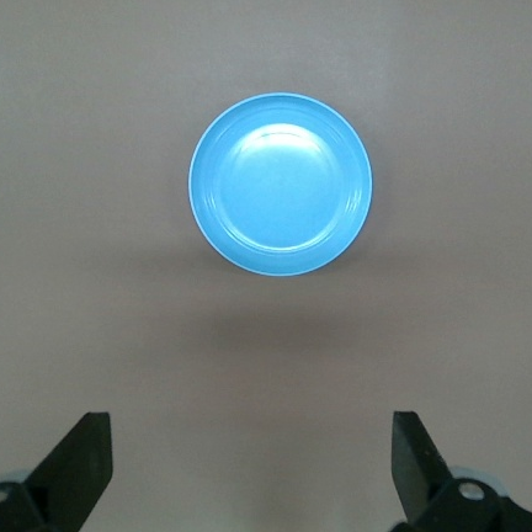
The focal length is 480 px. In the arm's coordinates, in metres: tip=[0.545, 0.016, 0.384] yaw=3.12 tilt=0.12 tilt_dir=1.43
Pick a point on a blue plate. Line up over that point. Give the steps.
Blue plate: pixel (281, 177)
Where the gripper would land: (278, 226)
Offset right in the picture ≈ 0.004 m
Offset up in the picture ≈ 0.054 m
Picture right, in the arm's axes = (cos(yaw), sin(yaw)) = (cos(3.12), sin(3.12)) = (-1.000, 0.022)
Picture up, in the arm's axes = (-sin(yaw), cos(yaw)) = (-0.022, -1.000)
Move = offset right × picture right + offset up × picture up = 0.004 × (-1.000, 0.022) + 0.054 × (-0.022, -1.000) = (-0.005, -0.054) m
New position = tip + move = (0.545, 0.016) + (-0.005, -0.054) = (0.540, -0.038) m
Distance to move = √((-0.005)² + (-0.054)²) = 0.054 m
Lined up before the move (within 0.02 m)? 0.054 ≥ 0.02, so no
